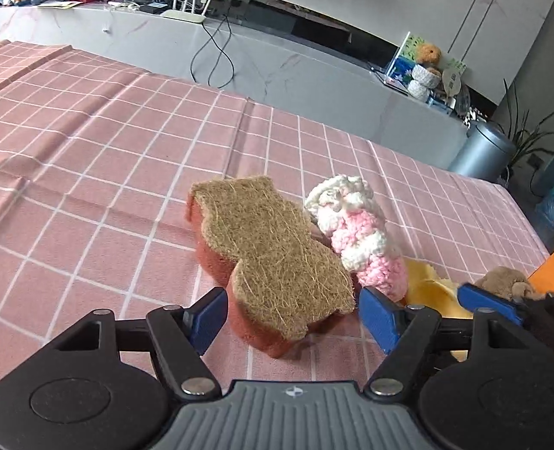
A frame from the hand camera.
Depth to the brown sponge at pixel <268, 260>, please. 7.3 inches
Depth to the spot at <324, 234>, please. 8.4 inches
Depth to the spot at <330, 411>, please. 2.1 inches
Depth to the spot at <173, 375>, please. 2.5 inches
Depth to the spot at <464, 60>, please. 53.3 inches
